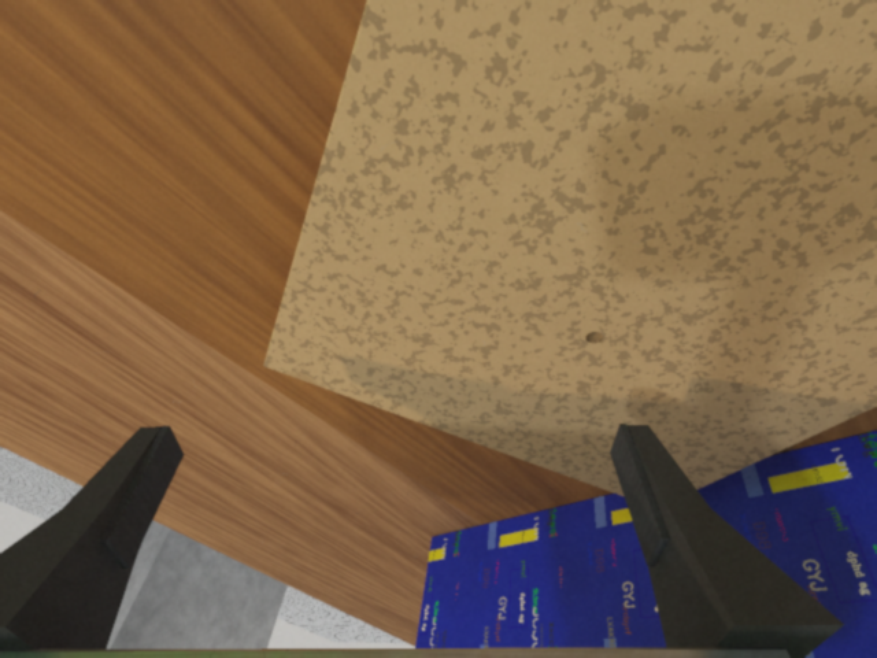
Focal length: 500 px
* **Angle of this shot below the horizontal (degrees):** 42°
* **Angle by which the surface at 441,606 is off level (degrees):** 90°
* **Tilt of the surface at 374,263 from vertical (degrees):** 90°
